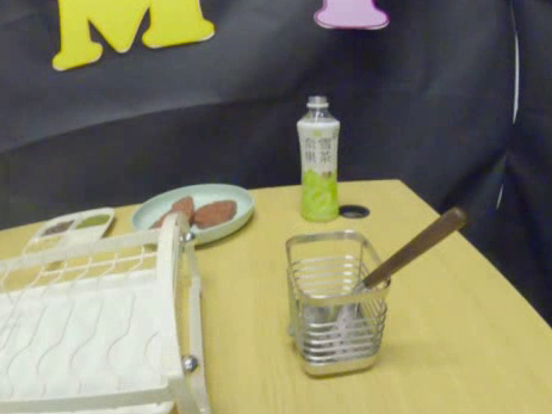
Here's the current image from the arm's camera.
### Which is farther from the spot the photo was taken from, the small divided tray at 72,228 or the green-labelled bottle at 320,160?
the small divided tray

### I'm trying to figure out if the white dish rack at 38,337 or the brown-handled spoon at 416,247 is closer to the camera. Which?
the brown-handled spoon

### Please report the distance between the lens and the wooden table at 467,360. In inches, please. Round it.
12 inches

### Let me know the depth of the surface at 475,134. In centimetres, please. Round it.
87 centimetres

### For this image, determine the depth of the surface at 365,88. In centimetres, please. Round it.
82 centimetres

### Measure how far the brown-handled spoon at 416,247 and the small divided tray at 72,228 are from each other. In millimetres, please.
620 millimetres

